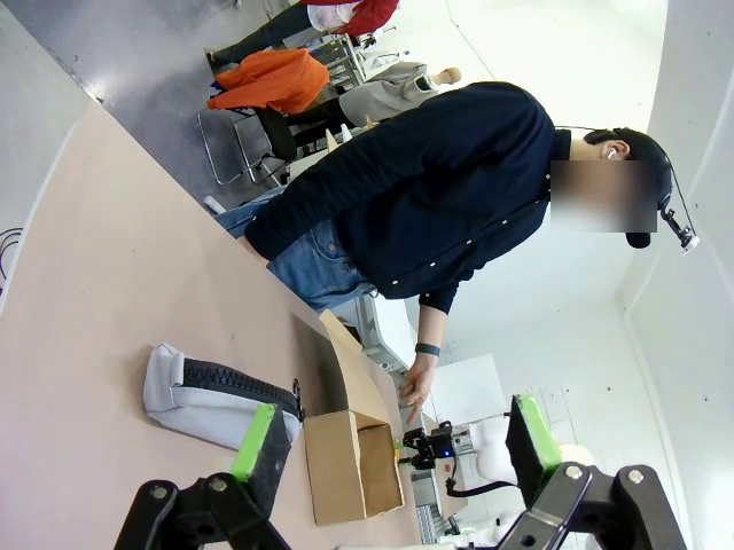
### Tell me the distance between the camera and pixel (239, 60).
1) 8.4 m
2) 2.3 m
3) 1.2 m
4) 4.4 m
2) 2.3 m

### depth check: pixel (254, 409) vs pixel (392, 425), which is farther
1) pixel (392, 425)
2) pixel (254, 409)
1) pixel (392, 425)

### Q: distance between pixel (600, 250) and pixel (239, 60)?
1) 2.0 m
2) 1.4 m
3) 4.0 m
4) 2.8 m
4) 2.8 m

### What's the distance from my viewpoint to pixel (600, 250)?
1) 4.5 m
2) 1.0 m
3) 2.7 m
4) 1.7 m
3) 2.7 m

### How much distance separates the camera from pixel (614, 379)?
1) 3.1 m
2) 5.4 m
1) 3.1 m

### Depth reading at pixel (627, 73)?
1) 3.8 m
2) 2.2 m
3) 6.6 m
2) 2.2 m

### How much distance separates the camera from pixel (455, 198)?
1) 1.5 m
2) 3.1 m
3) 0.8 m
4) 6.3 m
3) 0.8 m

### Checking: how far is pixel (254, 409) from pixel (392, 425)?
1) 0.8 m
2) 1.6 m
3) 0.4 m
1) 0.8 m

